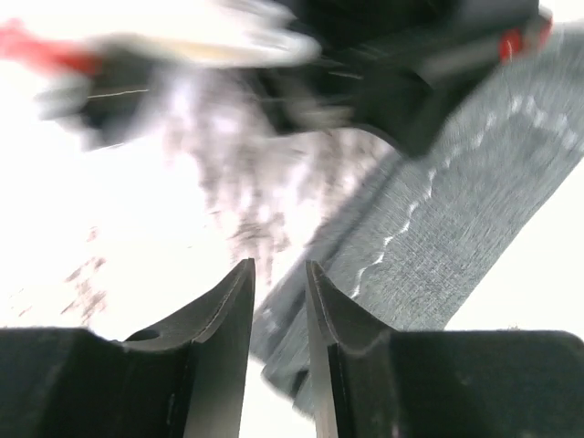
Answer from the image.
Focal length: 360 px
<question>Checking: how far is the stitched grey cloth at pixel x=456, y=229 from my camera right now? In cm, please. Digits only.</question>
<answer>21.5</answer>
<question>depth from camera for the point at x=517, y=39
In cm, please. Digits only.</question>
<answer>11.3</answer>
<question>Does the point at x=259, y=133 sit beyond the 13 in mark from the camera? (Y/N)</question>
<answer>N</answer>
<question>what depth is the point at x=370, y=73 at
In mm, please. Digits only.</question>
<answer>103</answer>
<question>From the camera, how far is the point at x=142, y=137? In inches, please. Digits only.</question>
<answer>8.0</answer>
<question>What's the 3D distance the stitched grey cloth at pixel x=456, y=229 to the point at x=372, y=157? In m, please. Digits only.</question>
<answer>0.067</answer>
